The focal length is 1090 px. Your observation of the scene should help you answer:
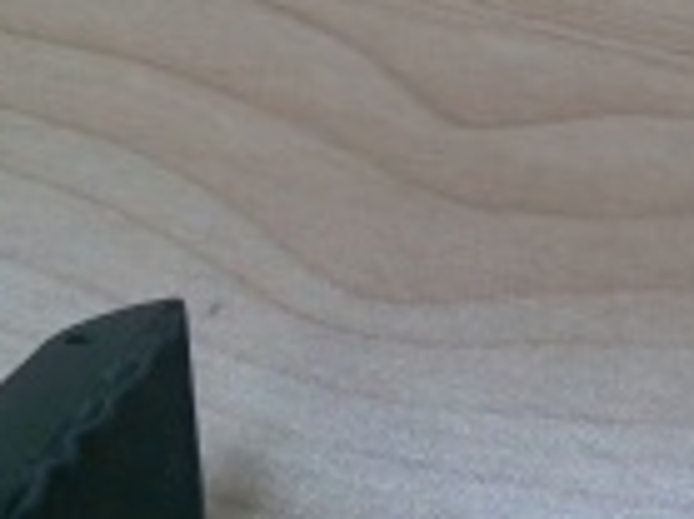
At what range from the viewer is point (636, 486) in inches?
4.03

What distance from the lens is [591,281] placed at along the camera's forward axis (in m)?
0.12

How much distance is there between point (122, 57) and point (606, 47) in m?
0.06

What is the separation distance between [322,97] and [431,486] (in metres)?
0.05

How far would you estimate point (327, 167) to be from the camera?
0.415ft

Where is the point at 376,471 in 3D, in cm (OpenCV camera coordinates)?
(0.3, 2.1, 10.7)

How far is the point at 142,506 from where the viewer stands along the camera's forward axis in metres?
0.08

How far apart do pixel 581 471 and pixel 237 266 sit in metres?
0.04

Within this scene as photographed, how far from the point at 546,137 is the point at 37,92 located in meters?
0.06

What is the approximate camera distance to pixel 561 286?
115mm

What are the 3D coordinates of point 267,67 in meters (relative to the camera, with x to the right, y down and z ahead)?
(-0.009, -0.023, 0.136)

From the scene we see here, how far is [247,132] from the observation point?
131mm

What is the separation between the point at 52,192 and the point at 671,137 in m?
0.07

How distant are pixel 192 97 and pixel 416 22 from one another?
29mm

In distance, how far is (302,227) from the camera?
123mm

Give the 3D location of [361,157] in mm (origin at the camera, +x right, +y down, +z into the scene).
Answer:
(2, -12, 127)

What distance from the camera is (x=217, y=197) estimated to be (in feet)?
0.41

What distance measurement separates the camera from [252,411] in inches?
4.41
